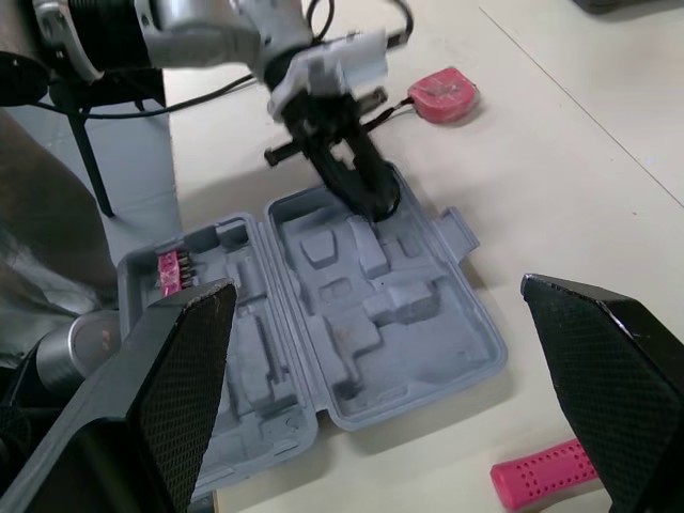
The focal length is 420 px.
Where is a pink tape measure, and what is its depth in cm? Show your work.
Pixel: (444, 91)
Endpoints: (416, 111), (472, 83)
Size in pixels = √((472 − 416)² + (111 − 83)²) = 63 px
Actual size ≈ 6.0 cm
Distance = focal length × actual size ÷ size in pixels = 420 × 6.0 ÷ 63 = 40.0 cm
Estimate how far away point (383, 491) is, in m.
0.246
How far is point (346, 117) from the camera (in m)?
0.300
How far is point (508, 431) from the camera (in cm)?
25.2
